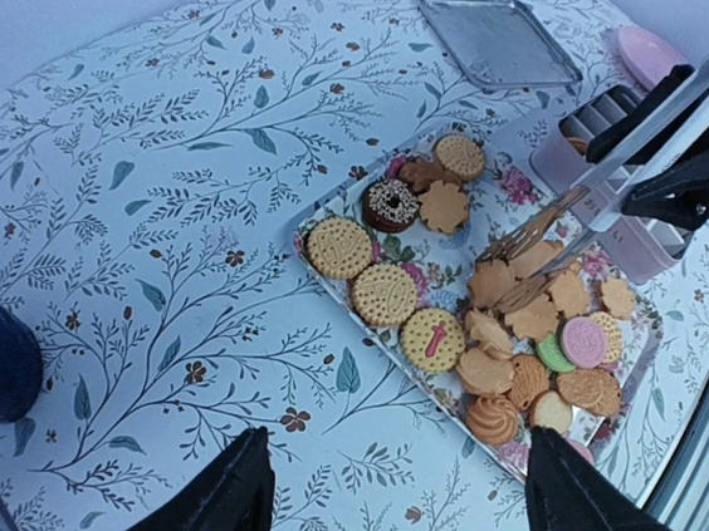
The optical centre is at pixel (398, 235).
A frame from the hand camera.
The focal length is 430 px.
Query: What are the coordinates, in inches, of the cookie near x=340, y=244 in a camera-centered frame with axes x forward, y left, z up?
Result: (12.4, 1.7, -0.3)
